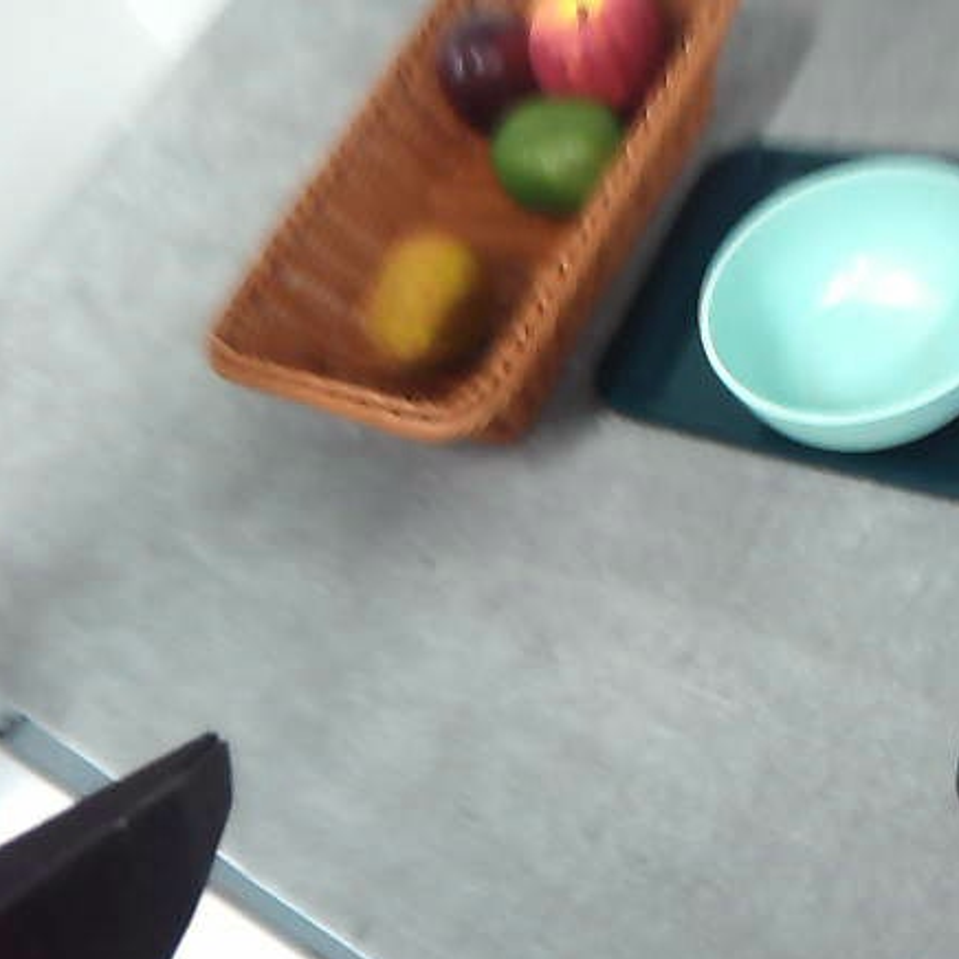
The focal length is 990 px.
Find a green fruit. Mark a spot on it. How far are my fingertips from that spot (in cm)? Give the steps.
Where the fingertips would meet: at (601, 763), depth ≈ 12.3 cm
Green fruit: at (555, 148), depth ≈ 47.3 cm
Ahead = object depth − fingertip depth = 47.3 − 12.3 = 35.0 cm
Right of the fingertips ≈ -1.9 cm
Down from the fingertips ≈ -20.9 cm
Straight-line distance = √(ahead² + right² + down²) = √(35.0² + (-1.9)² + (-20.9)²) = 40.8 cm
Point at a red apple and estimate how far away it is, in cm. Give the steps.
Location: (599, 49)
Opposite edges: (531, 56), (663, 56)
Size in the image = 663 − 531 = 132 px
Actual size ≈ 6.5 cm
Distance = focal length × actual size ÷ size in the image = 990 × 6.5 ÷ 132 = 48.8 cm
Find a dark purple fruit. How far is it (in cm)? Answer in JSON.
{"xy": [484, 67], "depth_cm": 51.1}
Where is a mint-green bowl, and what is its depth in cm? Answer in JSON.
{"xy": [863, 306], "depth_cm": 42.2}
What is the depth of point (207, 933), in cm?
42.0
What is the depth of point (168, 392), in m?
0.59
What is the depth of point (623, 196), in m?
0.45
